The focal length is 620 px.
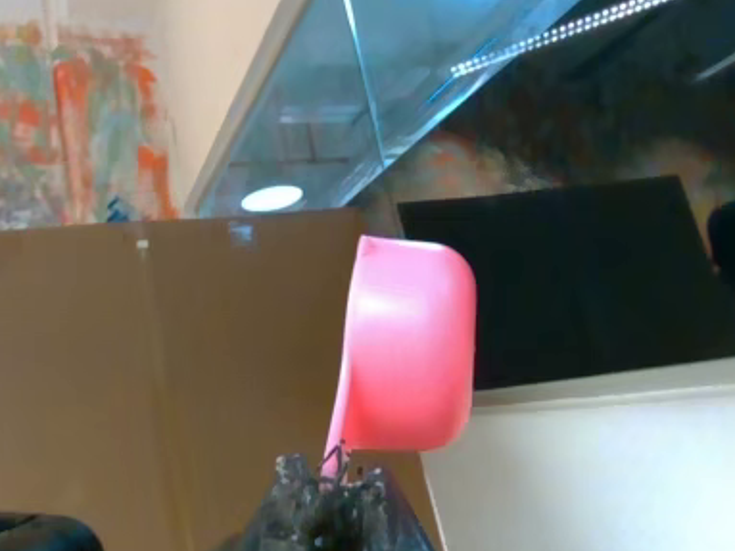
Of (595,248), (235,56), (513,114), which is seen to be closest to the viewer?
(595,248)

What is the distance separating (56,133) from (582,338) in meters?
2.067

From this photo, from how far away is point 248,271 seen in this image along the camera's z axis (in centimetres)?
103.0

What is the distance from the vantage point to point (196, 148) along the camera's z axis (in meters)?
2.225

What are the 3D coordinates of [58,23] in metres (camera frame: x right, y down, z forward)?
(-1.272, -1.035, 2.483)

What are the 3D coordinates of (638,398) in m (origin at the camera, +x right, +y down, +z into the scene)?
(0.290, 0.132, 0.680)

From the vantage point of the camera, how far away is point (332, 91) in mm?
1859

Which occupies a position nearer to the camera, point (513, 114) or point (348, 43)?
point (348, 43)

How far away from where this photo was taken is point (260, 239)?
1058 millimetres

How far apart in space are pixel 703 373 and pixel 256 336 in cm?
63.5

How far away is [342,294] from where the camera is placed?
108.8 centimetres

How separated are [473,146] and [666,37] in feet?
3.362

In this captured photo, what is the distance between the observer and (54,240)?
916 millimetres

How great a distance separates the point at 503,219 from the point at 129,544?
886 mm

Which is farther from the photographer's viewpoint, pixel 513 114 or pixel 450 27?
pixel 513 114

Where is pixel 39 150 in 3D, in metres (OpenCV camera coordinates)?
(-1.240, -0.471, 2.293)

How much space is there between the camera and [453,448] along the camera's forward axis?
996mm

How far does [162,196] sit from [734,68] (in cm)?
207.3

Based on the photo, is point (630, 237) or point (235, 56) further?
point (235, 56)

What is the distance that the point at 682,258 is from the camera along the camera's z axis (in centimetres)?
144.8

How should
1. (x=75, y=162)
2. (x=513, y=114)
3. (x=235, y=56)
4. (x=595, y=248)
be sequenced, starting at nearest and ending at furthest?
(x=595, y=248), (x=235, y=56), (x=75, y=162), (x=513, y=114)

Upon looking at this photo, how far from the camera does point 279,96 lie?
181.7 cm

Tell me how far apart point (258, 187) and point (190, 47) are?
561 mm
